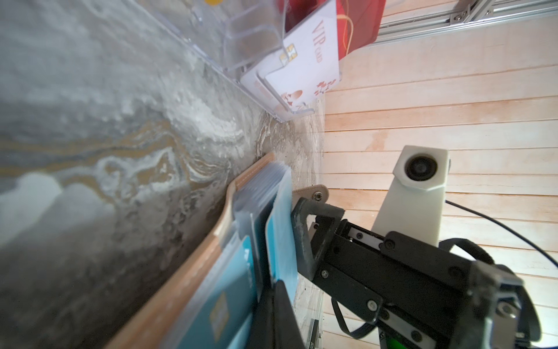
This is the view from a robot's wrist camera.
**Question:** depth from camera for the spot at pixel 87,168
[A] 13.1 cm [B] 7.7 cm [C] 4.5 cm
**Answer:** C

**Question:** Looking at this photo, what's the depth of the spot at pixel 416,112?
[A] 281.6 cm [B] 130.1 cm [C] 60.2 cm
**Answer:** C

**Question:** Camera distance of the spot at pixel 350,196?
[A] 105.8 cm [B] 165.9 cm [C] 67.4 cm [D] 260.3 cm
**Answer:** C

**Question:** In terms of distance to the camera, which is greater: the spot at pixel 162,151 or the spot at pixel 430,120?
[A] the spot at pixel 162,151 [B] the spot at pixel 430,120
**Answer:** B

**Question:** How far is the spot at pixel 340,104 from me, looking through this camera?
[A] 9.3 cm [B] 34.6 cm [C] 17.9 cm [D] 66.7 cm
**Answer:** D

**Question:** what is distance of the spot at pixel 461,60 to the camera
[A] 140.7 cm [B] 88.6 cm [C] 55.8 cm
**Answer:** C

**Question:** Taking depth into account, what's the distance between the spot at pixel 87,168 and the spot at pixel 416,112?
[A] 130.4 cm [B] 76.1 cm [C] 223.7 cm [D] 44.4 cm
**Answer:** B

